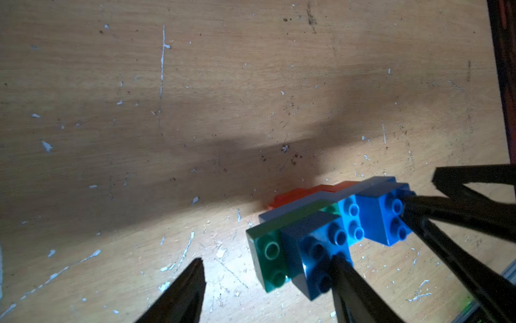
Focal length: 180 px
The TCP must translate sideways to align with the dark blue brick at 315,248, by 2.5 centimetres right.
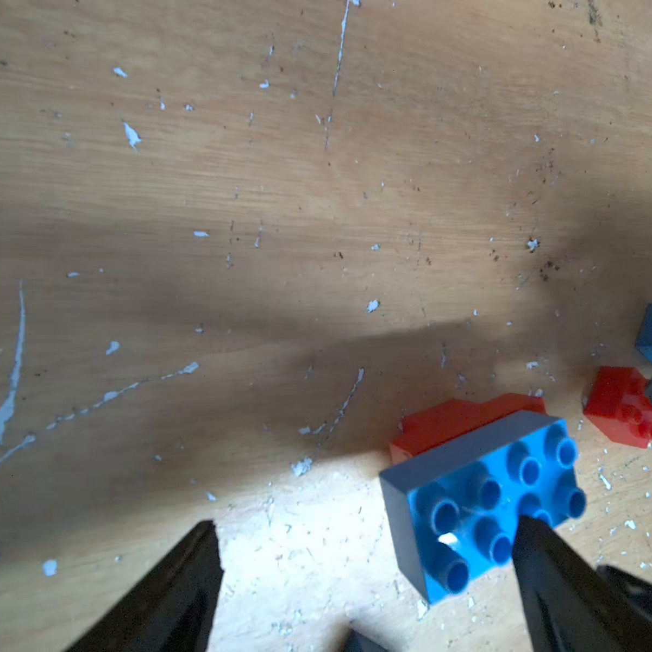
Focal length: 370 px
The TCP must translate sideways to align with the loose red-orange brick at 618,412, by 13.9 centimetres right.
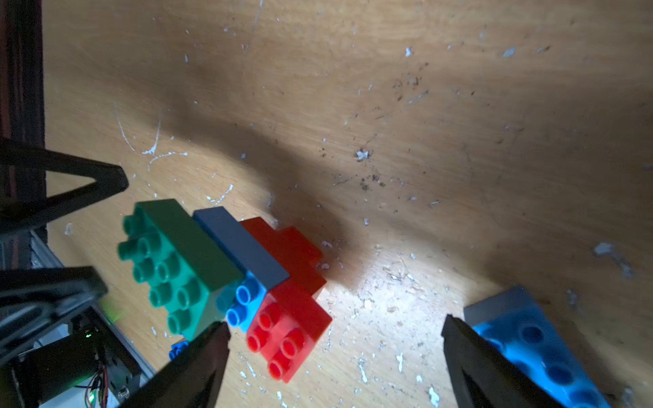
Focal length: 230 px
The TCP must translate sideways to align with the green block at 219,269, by 5.0 centimetres left.
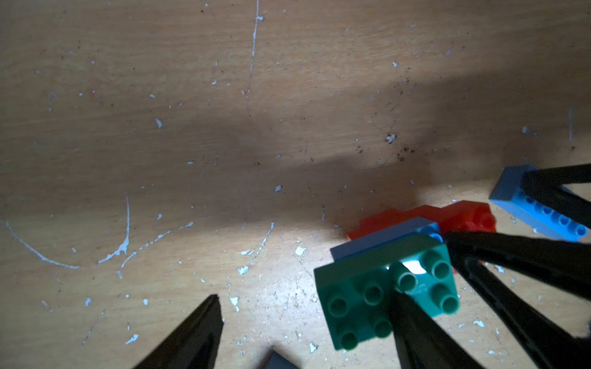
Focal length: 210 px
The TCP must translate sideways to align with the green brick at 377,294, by 3.1 centimetres right.
